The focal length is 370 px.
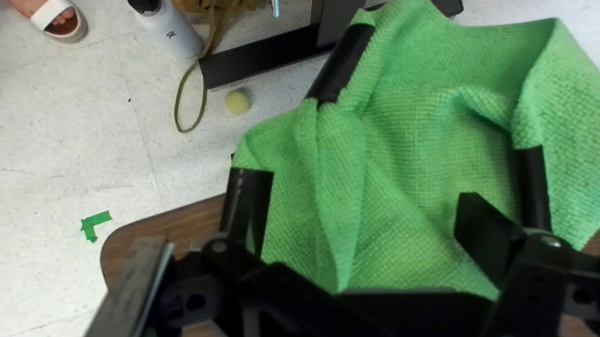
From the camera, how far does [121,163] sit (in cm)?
87.5

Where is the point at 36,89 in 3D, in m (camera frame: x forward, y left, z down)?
(0.874, 0.621, -0.186)

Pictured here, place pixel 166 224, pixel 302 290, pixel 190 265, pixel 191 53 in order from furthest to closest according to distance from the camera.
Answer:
pixel 191 53 > pixel 166 224 > pixel 190 265 > pixel 302 290

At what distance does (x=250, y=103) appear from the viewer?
846mm

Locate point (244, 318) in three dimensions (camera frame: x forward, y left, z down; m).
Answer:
(0.096, 0.014, 0.039)

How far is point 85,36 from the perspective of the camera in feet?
2.84

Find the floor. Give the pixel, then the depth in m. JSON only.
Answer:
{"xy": [70, 134], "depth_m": 0.876}

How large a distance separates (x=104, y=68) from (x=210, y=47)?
265 millimetres

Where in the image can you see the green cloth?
(401, 160)

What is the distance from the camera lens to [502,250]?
12.8 cm

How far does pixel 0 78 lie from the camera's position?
873mm

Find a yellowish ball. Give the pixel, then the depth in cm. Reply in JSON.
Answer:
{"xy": [237, 101], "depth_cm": 83.6}

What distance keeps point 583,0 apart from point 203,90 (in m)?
0.86

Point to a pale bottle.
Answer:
[175, 31]

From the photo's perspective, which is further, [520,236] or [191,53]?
[191,53]

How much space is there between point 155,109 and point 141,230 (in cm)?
75.3

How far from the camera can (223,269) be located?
10.2 centimetres

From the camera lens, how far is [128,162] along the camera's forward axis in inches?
34.44

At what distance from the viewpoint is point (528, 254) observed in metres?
0.11

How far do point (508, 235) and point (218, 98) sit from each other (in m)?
0.80
